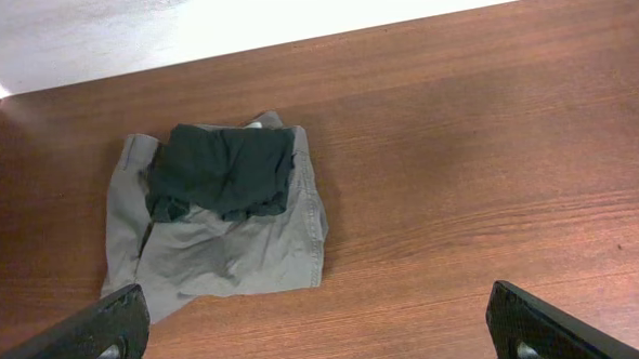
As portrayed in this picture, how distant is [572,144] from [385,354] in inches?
15.67

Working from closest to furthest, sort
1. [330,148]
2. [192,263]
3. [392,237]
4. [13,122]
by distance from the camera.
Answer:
[192,263], [392,237], [330,148], [13,122]

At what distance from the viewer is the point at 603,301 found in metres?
0.413

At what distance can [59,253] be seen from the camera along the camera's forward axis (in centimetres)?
50.8

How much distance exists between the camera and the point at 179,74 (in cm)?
63.7

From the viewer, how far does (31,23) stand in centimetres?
54.0

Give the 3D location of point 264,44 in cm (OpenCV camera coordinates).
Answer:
(-10.0, -24.8, 64.4)

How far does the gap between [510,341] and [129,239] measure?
0.444 meters

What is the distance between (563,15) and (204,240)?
703 millimetres

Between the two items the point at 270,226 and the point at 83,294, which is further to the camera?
the point at 83,294

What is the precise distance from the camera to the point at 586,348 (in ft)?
0.203

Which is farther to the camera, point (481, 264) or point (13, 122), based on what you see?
point (13, 122)

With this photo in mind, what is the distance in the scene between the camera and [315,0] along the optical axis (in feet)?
1.896

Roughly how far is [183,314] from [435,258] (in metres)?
0.334

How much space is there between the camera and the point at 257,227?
42.8 centimetres

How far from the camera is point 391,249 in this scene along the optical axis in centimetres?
46.4

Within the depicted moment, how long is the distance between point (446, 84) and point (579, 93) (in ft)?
0.661

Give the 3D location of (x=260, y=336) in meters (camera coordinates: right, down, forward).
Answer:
(-0.073, 0.194, 0.433)

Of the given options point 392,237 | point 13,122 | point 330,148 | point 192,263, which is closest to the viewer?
point 192,263

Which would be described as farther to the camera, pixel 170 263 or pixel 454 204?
pixel 454 204

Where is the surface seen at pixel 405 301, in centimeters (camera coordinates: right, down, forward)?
(10.7, 15.1, 43.5)

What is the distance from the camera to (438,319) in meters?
0.422

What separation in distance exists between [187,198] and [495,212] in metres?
0.398
